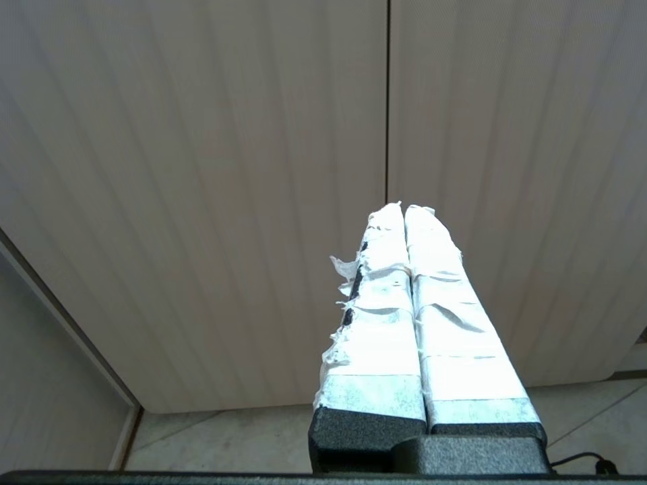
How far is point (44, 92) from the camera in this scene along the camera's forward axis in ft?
1.32

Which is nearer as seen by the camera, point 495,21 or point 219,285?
point 495,21

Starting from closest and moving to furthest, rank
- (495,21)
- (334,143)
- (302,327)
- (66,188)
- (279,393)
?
(495,21) → (334,143) → (66,188) → (302,327) → (279,393)

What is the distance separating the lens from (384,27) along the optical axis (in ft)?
1.17

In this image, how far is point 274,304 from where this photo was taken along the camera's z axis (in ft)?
1.97

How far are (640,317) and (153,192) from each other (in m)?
0.70

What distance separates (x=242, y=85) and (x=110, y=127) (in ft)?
0.43

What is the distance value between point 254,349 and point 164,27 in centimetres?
45.6

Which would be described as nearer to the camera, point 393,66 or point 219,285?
point 393,66

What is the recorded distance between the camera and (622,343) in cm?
67.4

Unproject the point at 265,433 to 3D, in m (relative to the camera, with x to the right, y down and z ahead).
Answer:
(-0.104, 0.350, 0.817)

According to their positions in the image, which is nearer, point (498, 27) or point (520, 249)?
point (498, 27)

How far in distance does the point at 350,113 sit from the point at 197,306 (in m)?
0.34

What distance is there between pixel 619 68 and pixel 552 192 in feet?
0.46

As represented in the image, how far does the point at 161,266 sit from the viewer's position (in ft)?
1.81

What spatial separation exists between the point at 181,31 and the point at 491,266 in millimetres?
425

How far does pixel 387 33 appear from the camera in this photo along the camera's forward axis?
0.36m

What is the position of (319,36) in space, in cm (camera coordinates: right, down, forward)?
(-0.3, -16.7, 36.1)

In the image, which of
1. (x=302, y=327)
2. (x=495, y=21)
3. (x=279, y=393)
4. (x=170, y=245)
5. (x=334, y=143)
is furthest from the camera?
(x=279, y=393)

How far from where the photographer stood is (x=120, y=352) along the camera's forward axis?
68.5 centimetres

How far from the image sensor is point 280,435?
0.81 meters

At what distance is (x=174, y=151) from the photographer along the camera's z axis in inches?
17.28

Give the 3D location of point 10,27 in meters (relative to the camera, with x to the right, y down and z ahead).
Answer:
(-0.240, -0.166, 0.368)
